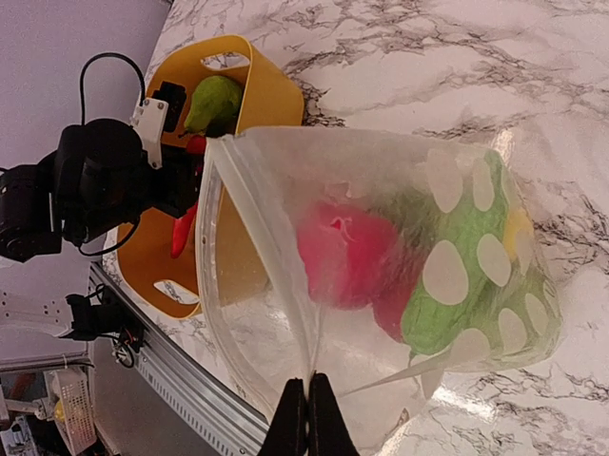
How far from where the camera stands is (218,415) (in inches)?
17.30

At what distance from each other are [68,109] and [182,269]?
50.4 centimetres

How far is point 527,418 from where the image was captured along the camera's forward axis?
0.218m

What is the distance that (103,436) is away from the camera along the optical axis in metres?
0.731

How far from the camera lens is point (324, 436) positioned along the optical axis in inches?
2.48

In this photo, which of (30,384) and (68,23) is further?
(30,384)

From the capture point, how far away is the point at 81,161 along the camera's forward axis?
21.4cm

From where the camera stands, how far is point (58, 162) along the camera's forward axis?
0.713ft

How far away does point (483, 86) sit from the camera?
10.48 inches

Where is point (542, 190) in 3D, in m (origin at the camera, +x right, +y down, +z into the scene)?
(0.218, -0.031, 0.234)

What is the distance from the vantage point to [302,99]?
369 mm

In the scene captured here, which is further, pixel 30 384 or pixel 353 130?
pixel 30 384

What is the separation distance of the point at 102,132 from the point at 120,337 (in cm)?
52.3

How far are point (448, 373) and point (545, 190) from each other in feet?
0.631

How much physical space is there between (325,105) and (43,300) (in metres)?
0.551

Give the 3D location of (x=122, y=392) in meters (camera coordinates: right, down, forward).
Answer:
(-0.413, 0.397, 0.633)

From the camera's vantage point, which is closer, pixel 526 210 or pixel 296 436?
pixel 296 436
